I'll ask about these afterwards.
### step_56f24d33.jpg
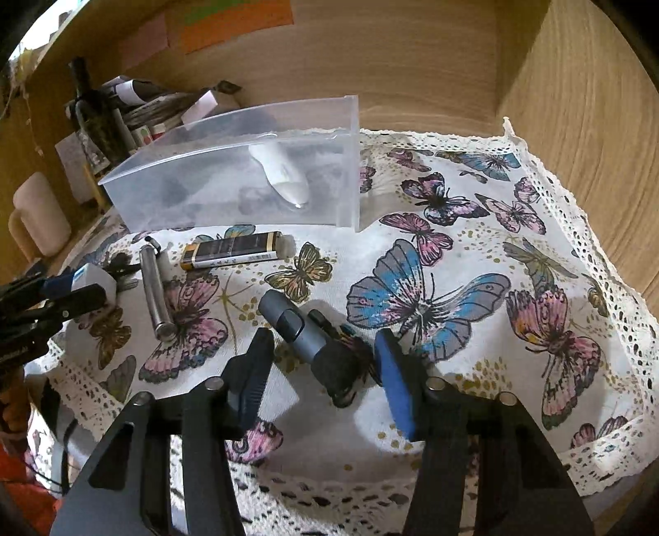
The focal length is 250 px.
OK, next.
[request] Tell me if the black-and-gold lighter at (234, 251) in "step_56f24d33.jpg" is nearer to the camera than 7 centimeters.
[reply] Nope
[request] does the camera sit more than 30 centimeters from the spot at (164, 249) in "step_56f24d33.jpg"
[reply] Nope
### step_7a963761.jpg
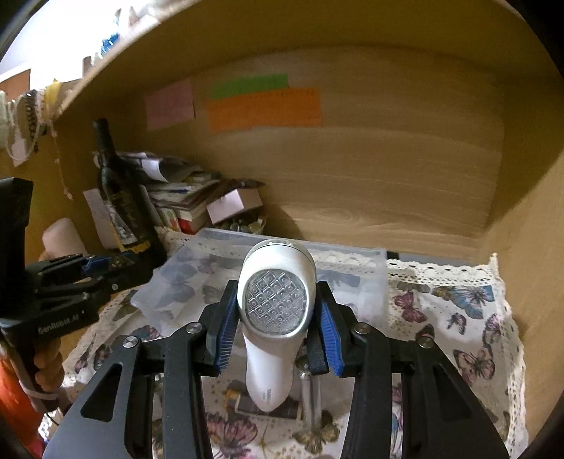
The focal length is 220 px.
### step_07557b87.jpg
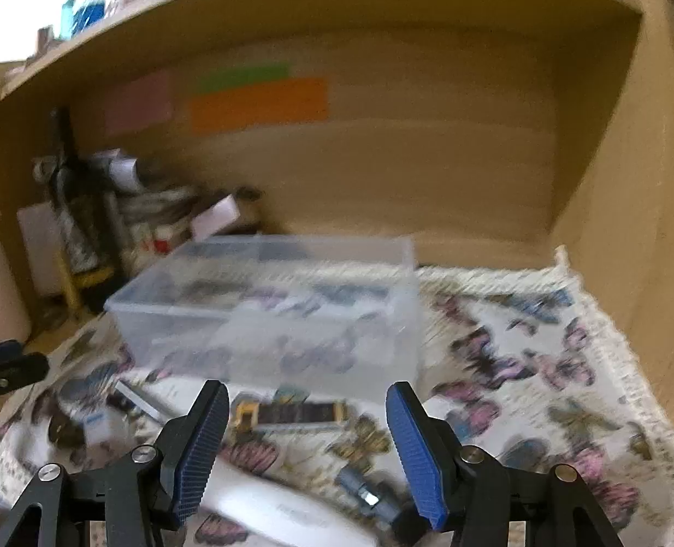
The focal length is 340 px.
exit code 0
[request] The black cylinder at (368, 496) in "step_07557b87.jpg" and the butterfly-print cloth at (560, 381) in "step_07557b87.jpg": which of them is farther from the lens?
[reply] It would be the butterfly-print cloth.
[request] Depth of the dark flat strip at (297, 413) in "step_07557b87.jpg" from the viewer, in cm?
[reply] Around 22.0 centimeters.
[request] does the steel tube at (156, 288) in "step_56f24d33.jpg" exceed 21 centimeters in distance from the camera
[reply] Nope
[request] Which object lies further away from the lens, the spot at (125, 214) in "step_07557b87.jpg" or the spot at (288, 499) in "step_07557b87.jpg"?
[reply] The spot at (125, 214) in "step_07557b87.jpg".
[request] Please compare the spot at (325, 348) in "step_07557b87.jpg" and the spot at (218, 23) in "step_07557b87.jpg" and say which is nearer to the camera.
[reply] Should be the spot at (325, 348) in "step_07557b87.jpg".
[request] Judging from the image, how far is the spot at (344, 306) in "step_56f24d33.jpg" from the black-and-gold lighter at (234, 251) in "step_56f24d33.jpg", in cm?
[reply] About 8.5 centimeters.
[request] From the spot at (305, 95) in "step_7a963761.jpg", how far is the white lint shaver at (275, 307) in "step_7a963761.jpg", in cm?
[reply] They're about 30.5 centimeters apart.
